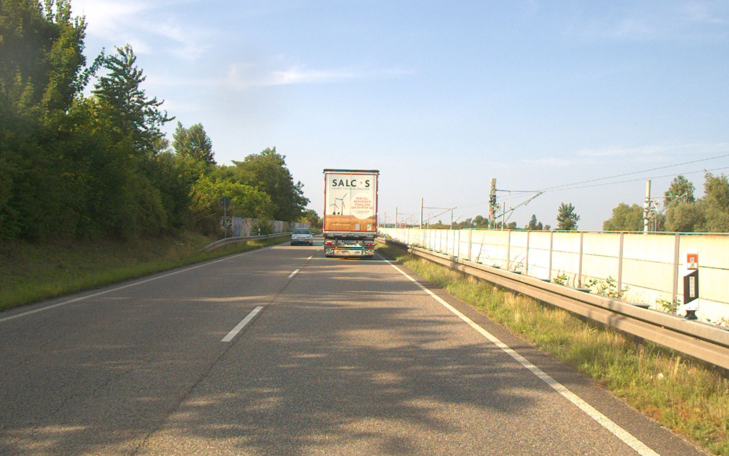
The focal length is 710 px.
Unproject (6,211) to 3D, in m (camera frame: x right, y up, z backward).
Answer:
(-11.14, 0.50, -22.06)

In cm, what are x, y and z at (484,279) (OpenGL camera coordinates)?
(278, -113, -1640)

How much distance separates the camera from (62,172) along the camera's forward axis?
26.2 m

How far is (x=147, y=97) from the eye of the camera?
1562 inches

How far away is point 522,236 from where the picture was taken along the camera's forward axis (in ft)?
153

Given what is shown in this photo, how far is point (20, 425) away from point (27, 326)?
5.61 metres

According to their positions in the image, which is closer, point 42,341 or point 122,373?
point 122,373

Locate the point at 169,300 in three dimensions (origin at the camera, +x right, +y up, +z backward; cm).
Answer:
(-399, -141, -1451)

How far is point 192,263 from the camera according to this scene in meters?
27.0

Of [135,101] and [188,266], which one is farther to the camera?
[135,101]

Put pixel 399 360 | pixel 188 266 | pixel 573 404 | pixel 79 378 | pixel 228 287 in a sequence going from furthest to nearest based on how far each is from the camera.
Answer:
pixel 188 266, pixel 228 287, pixel 399 360, pixel 79 378, pixel 573 404

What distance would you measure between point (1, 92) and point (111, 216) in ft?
20.2

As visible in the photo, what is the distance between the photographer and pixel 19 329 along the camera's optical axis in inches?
404

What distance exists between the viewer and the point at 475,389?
6.85 metres

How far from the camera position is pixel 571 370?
7.90 m

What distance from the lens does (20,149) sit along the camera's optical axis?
22918 mm

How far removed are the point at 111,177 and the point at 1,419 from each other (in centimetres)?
2412

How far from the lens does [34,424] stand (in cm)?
550

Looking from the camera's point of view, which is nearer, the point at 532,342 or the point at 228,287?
the point at 532,342

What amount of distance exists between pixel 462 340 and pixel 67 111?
20.7 meters

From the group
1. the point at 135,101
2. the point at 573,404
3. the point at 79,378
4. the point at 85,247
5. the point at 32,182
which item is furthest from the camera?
the point at 135,101

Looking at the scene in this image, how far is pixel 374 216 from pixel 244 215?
31.5 m

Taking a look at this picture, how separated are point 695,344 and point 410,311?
22.9 feet
